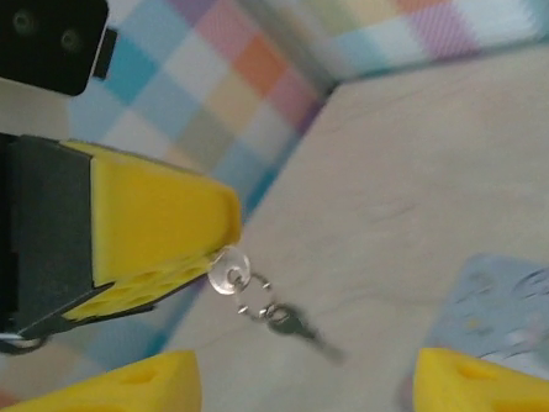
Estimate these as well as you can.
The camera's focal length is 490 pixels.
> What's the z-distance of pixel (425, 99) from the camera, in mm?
663
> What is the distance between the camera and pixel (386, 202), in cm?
58.8
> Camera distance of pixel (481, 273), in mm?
345
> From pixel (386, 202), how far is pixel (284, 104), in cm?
39.6
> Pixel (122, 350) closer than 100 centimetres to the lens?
Yep.
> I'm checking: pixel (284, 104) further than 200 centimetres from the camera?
Nope.
